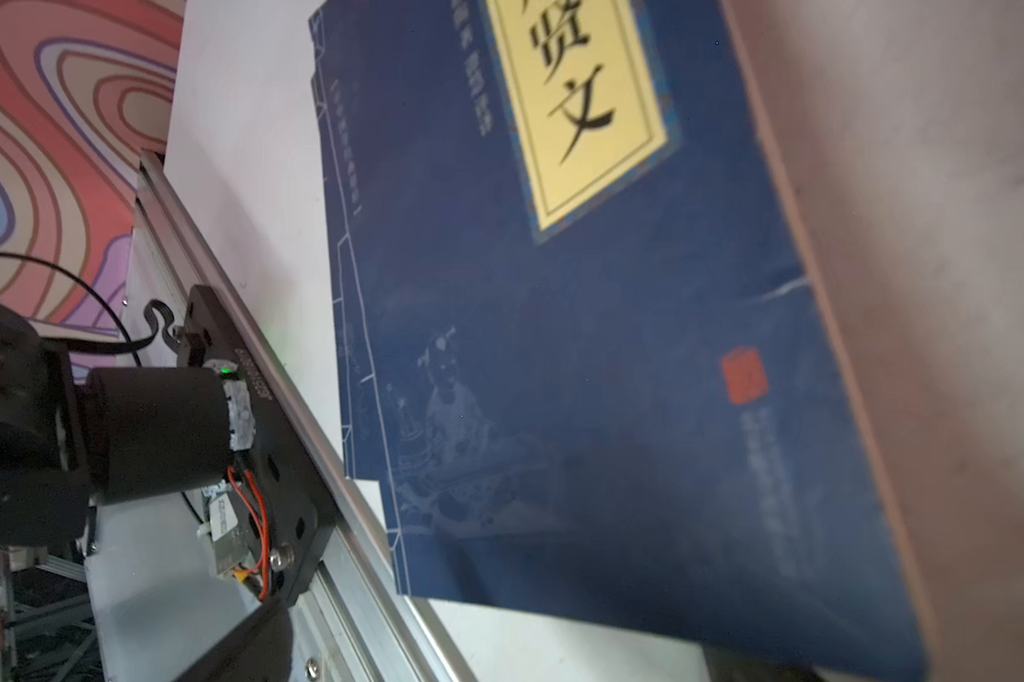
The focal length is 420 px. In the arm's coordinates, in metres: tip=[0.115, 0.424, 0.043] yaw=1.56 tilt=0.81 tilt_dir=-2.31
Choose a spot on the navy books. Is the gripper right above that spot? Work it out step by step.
Navy books: at (570, 392)
Going straight down, the gripper lands at: (525, 603)
Error right in the image ~ 0.013 m
Error up in the image ~ 0.048 m
Image right, in the arm's axes = (cos(yaw), sin(yaw)) = (cos(1.56), sin(1.56)) = (0.011, 1.000)
Image up, in the arm's axes = (-sin(yaw), cos(yaw)) = (-1.000, 0.011)
Move = error right * image right + error up * image up = 0.013 * (0.011, 1.000) + 0.048 * (-1.000, 0.011) = (-0.048, 0.014) m
Target = tip + move = (0.115, 0.424) + (-0.048, 0.014) = (0.067, 0.438) m
Distance to move = sqrt((-0.048)**2 + 0.014**2) = 0.050 m
Lined up (within 0.02 m)? 0.050 >= 0.02, so no
